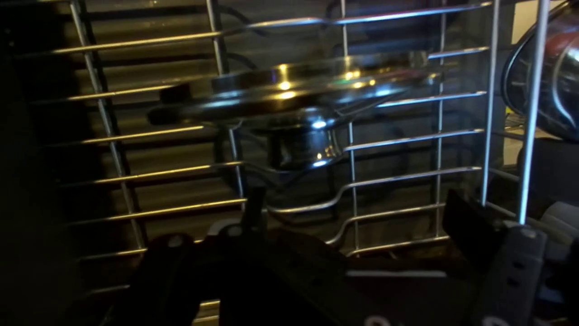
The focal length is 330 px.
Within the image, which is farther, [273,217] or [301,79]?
[273,217]

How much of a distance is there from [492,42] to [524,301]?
0.184 metres

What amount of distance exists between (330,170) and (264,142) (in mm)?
60

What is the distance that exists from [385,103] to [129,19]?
0.646 feet

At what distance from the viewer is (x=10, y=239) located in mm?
186

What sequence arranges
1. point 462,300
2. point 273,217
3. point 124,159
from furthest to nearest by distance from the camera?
point 273,217, point 124,159, point 462,300

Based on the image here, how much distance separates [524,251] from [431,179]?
7.68 inches

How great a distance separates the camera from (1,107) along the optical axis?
0.197 meters

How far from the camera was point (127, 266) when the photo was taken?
0.275m

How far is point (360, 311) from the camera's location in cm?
7.2

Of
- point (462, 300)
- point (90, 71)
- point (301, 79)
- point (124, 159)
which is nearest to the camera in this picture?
point (462, 300)

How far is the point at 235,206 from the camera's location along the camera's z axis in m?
0.275

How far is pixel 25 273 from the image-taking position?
0.193 meters

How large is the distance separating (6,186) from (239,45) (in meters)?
0.168

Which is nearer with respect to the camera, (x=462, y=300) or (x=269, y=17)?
(x=462, y=300)

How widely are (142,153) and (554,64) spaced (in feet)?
0.911

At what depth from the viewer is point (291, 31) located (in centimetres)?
24.5

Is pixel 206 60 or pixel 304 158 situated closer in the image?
pixel 304 158

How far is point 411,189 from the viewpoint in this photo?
290 millimetres

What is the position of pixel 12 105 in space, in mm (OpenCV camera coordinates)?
(-175, -37, 208)

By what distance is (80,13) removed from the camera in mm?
222

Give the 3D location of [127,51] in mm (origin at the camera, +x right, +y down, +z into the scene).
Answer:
(-117, -80, 236)

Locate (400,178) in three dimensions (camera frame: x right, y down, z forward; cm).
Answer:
(9.0, 1.2, 27.7)
